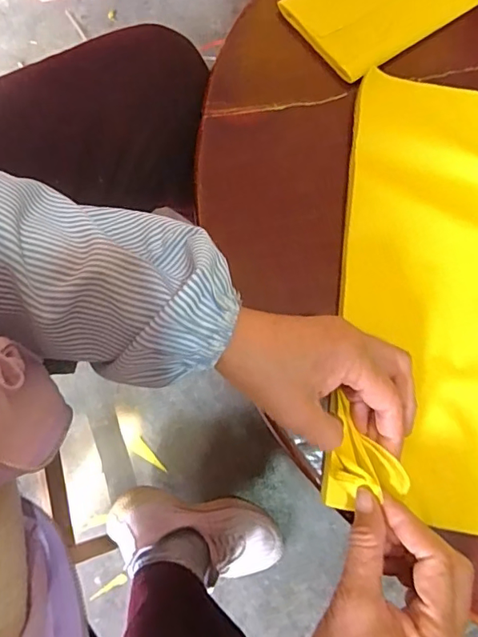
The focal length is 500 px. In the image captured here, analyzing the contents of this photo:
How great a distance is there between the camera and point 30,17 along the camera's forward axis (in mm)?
1022

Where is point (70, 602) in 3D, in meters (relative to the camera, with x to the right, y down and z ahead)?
(-0.090, 0.148, 0.288)

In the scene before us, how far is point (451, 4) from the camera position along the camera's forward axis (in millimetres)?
449

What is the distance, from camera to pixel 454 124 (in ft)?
1.32

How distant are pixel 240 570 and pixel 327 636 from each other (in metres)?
0.53

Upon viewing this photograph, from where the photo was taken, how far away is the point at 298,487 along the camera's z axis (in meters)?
0.85

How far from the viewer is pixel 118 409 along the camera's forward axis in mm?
861

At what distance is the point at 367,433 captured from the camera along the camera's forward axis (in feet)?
1.16

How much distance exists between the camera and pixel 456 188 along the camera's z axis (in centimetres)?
39.5

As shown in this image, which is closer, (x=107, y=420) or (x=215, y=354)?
(x=215, y=354)

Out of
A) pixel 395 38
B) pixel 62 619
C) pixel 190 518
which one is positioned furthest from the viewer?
pixel 190 518

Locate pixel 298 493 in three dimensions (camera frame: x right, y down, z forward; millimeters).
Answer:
(96, 275, 851)

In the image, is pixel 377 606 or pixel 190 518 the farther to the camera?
pixel 190 518

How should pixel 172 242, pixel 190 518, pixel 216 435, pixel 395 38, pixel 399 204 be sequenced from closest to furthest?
pixel 172 242, pixel 399 204, pixel 395 38, pixel 190 518, pixel 216 435

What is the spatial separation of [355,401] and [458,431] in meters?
0.07

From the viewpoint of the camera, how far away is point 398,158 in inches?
15.72

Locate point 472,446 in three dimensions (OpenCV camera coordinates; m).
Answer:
(0.161, 0.086, 0.360)

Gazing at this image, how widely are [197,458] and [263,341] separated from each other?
59.8 cm

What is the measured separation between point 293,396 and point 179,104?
278mm

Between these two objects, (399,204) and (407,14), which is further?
(407,14)

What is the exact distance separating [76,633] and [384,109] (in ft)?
1.37

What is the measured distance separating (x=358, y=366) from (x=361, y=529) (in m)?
0.10

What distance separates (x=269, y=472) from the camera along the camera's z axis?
857 millimetres
